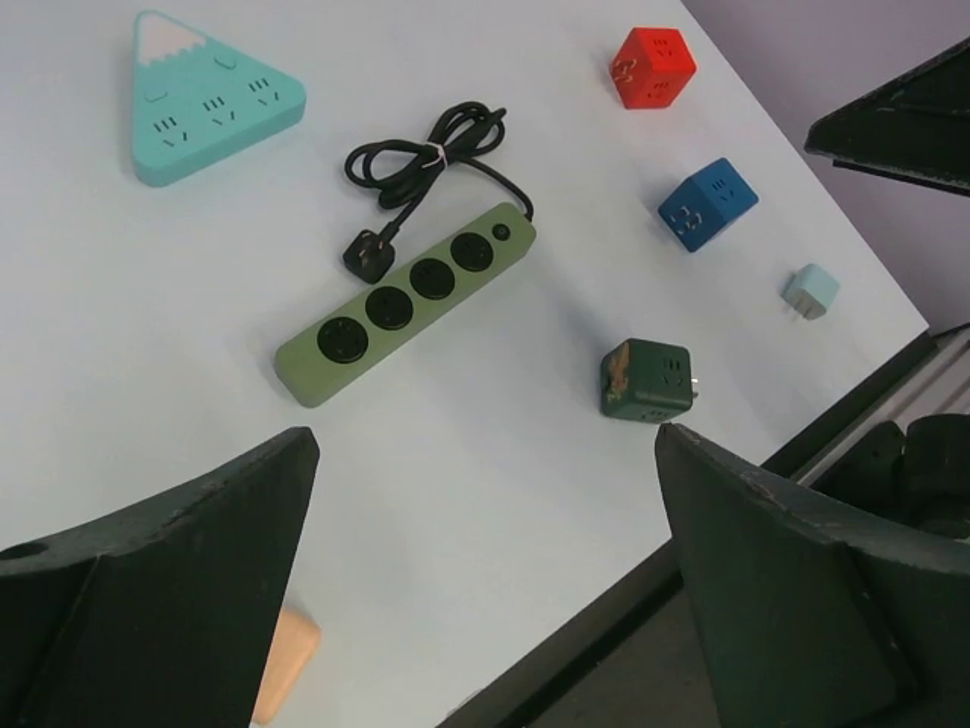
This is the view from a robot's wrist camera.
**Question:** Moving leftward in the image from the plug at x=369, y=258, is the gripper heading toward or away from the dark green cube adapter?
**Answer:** Away from.

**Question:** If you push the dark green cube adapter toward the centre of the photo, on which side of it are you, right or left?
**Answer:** Right.

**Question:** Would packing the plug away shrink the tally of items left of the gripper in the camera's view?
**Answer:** Yes.

